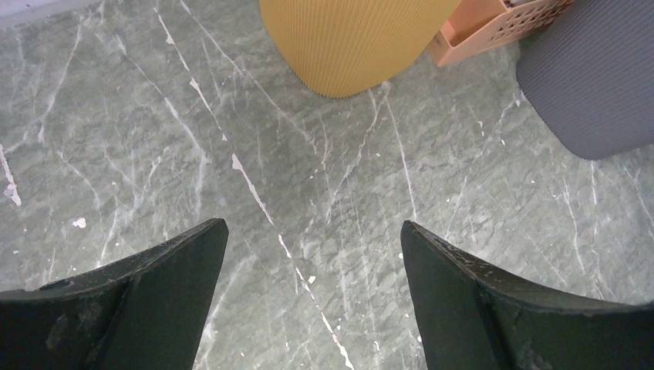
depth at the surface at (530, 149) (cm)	47.4
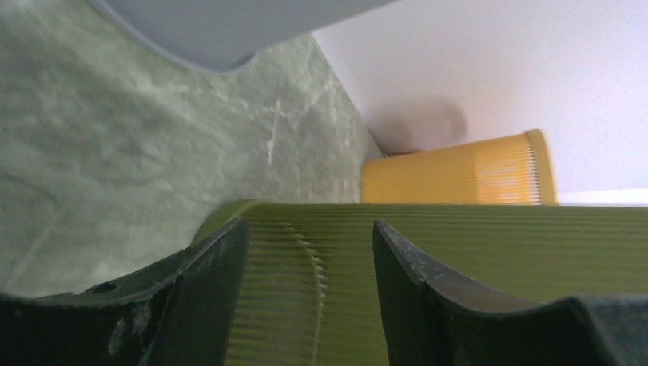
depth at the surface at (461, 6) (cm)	46.5
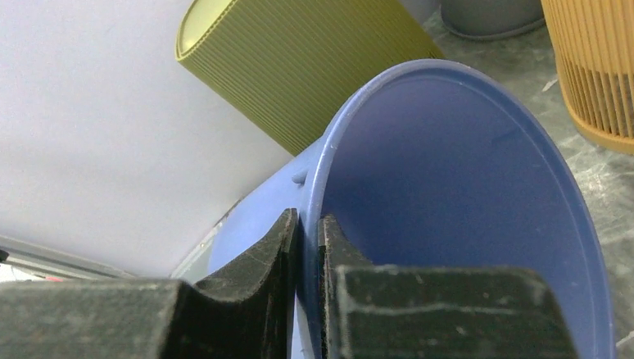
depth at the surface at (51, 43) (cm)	49.8
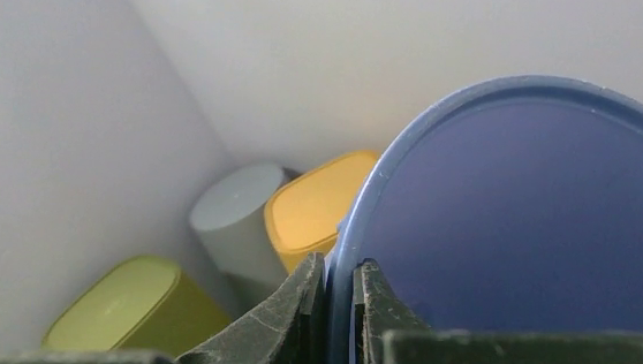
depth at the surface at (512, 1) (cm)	55.5
